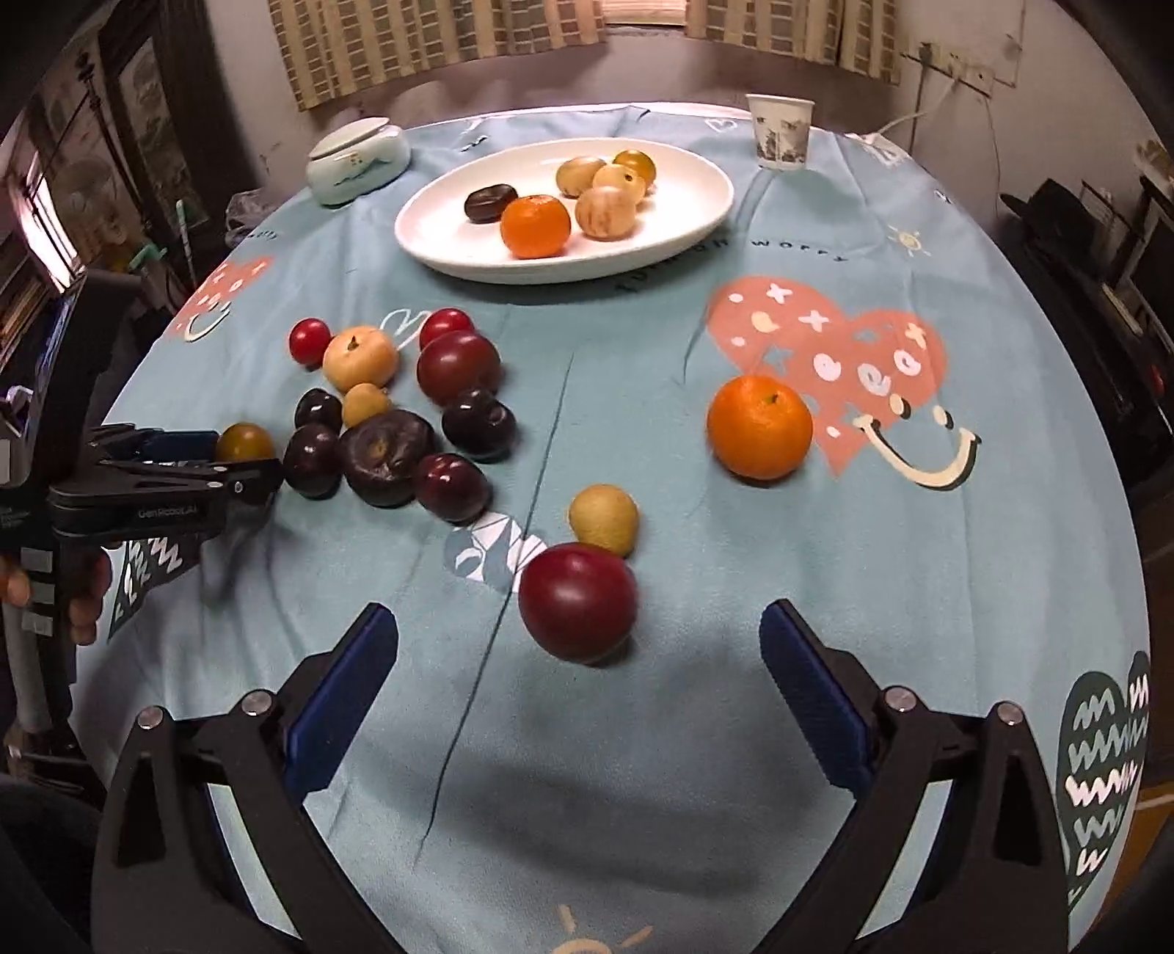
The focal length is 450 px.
In camera coordinates, the tangerine at (x=534, y=226) has a depth of 0.246 metres.
In camera coordinates, the dark plum at (x=490, y=204) has a depth of 0.297 metres.
In camera coordinates, the lidded celadon dish at (x=357, y=160) has a depth of 0.370 metres.
In camera coordinates, the loose orange at (x=761, y=425) has a depth of 0.161 metres.
In camera coordinates, the paper cup at (x=780, y=130) has a depth of 0.312 metres.
In camera coordinates, the small yellow fruit at (x=603, y=519) has a depth of 0.159 metres.
The z-distance from the camera to the large red plum at (x=578, y=602) is 0.131 metres.
For the large red plum at (x=578, y=602), the width is 0.038 metres.
